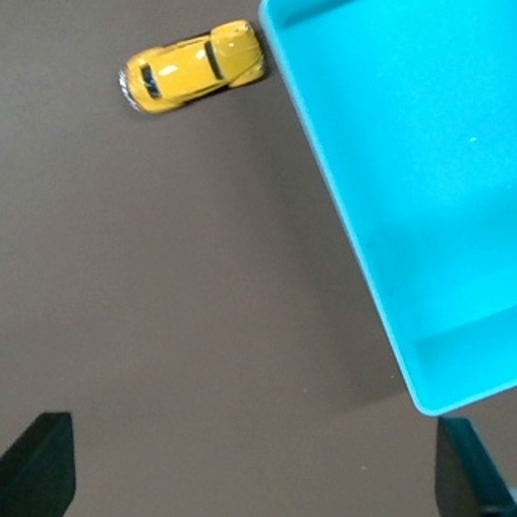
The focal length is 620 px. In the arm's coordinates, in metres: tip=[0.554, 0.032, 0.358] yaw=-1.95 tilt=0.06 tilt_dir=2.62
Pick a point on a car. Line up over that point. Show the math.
Car: pixel (192, 66)
Spot straight below the gripper: (288, 200)
Gap right in the picture ≈ -0.072 m
Gap up in the picture ≈ 0.109 m
Picture right, in the arm's axes = (cos(yaw), sin(yaw)) = (cos(-1.95), sin(-1.95)) = (-0.370, -0.929)
Picture up, in the arm's axes = (-sin(yaw), cos(yaw)) = (0.929, -0.370)
Move = gap right · picture right + gap up · picture up = -0.072 · (-0.370, -0.929) + 0.109 · (0.929, -0.370) = (0.128, 0.027) m
Target = tip + move = (0.554, 0.032) + (0.128, 0.027) = (0.682, 0.059) m
Distance to move = √(0.128² + 0.027²) = 0.131 m
Lined up already (within 0.02 m)? 0.131 ≥ 0.02, so no
